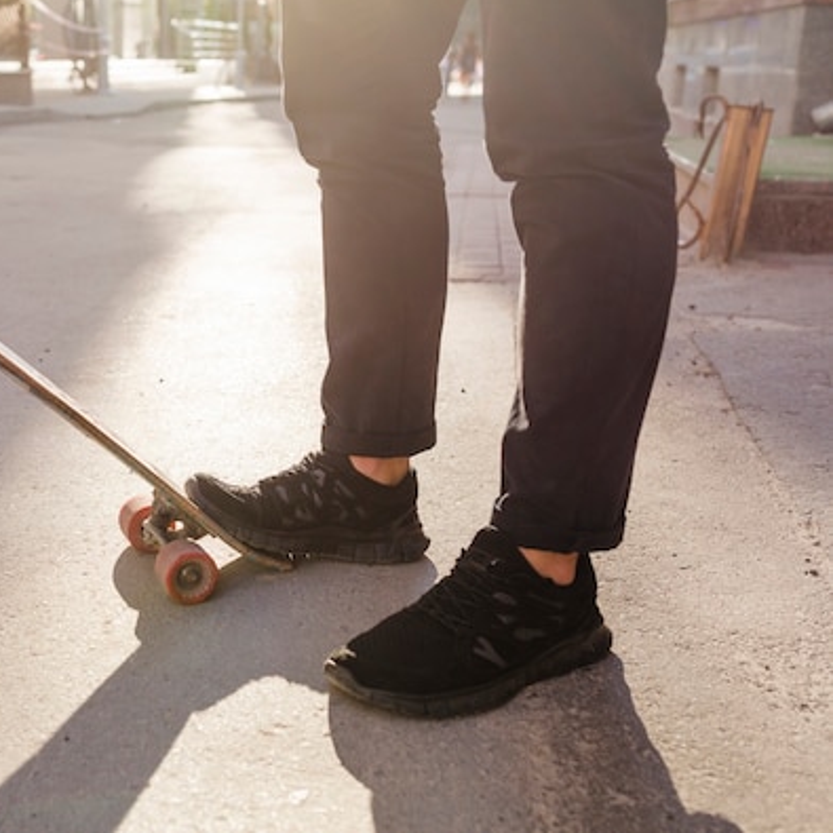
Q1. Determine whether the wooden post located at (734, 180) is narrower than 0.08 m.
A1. nope

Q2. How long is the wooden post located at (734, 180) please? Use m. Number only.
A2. 0.33

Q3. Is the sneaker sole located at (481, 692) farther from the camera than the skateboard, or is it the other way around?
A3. skateboard

